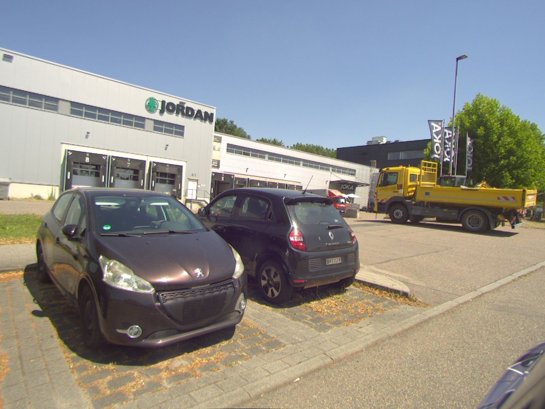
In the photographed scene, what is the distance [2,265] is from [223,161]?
131 feet

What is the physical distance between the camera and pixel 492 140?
30949 millimetres

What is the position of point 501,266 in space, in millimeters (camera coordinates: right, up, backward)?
(5100, -1325, -7990)

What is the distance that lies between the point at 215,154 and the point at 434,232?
33773mm

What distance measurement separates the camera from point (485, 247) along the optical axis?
10534mm

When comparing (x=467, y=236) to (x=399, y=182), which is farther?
(x=399, y=182)

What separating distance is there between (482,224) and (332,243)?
12613 millimetres

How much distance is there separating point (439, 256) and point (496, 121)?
2825 cm

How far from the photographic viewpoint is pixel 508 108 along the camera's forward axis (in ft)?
105

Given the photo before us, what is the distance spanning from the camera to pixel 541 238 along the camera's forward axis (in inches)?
528

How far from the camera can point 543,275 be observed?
24.5 ft

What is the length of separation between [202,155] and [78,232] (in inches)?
1347

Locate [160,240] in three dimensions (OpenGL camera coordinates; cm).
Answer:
(-117, -36, -346)

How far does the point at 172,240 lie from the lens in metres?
3.54

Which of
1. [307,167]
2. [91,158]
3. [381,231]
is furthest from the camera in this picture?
[307,167]

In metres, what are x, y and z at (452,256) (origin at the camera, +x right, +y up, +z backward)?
(4.57, -1.26, -9.02)

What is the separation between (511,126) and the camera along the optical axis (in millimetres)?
31398

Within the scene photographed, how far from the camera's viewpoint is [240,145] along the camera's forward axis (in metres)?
46.6

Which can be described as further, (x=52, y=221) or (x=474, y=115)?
(x=474, y=115)

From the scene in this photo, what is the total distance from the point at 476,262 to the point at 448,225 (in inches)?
342

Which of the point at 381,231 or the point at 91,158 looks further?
the point at 91,158

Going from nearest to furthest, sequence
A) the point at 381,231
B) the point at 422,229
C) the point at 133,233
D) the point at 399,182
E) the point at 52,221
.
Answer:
the point at 133,233, the point at 52,221, the point at 381,231, the point at 422,229, the point at 399,182

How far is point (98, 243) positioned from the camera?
3184 mm
